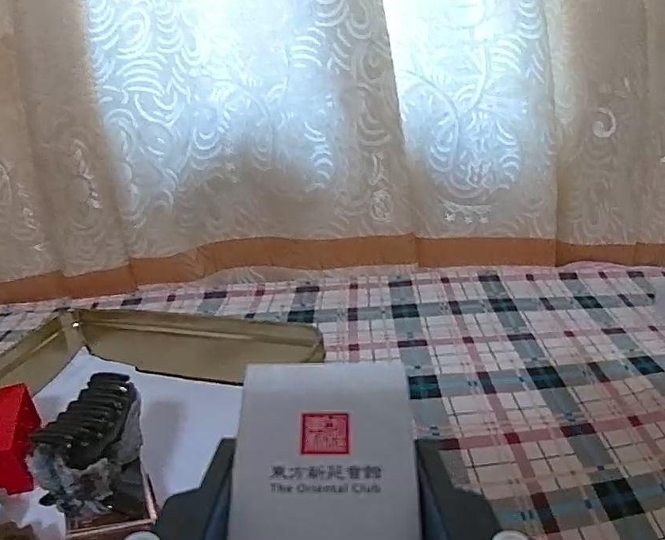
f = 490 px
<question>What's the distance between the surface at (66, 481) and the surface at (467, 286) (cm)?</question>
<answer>36.2</answer>
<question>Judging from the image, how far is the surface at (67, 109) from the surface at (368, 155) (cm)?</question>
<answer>28.0</answer>
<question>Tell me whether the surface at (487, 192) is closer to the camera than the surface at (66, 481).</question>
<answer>No</answer>
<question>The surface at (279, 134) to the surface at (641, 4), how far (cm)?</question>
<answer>38.2</answer>
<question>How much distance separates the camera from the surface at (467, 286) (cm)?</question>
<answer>42.5</answer>
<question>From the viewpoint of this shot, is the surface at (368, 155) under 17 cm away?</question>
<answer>No</answer>
